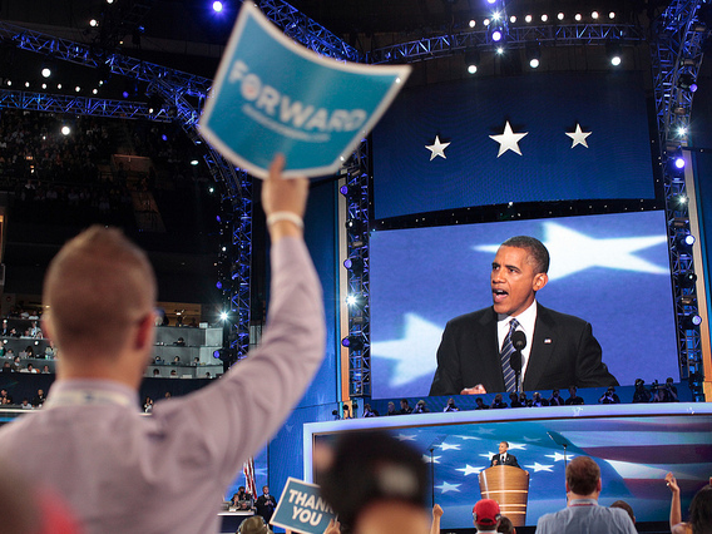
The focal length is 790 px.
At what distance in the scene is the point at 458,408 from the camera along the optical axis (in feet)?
48.9

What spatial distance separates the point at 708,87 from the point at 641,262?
4.45 metres

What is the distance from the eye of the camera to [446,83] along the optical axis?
16.9m

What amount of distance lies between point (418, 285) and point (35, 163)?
14.2 m

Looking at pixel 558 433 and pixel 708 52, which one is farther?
pixel 708 52

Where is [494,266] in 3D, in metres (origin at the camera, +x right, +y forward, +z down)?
(2.69, 15.26, -0.01)

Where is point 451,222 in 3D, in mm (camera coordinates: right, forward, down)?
(1973, 16185, -915)

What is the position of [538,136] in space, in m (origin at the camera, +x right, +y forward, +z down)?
(3.70, 15.94, -2.66)

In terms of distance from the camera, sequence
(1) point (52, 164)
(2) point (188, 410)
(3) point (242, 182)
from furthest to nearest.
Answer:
(1) point (52, 164) → (3) point (242, 182) → (2) point (188, 410)

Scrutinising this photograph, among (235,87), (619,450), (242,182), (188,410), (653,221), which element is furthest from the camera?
(242,182)

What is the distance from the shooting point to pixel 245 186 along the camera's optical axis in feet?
60.5

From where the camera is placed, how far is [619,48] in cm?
1470

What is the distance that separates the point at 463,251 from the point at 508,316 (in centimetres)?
156

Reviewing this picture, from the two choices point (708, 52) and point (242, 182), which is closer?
point (708, 52)

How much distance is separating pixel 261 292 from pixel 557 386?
24.9ft

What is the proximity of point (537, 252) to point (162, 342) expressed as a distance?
11.5 meters

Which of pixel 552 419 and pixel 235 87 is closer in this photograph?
pixel 235 87

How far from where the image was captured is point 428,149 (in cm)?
1663

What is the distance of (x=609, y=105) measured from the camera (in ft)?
51.8

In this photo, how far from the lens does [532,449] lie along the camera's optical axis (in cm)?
1286

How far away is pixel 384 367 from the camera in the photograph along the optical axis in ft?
50.8

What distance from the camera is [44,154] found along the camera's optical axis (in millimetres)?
24170

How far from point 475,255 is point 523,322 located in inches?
63.7
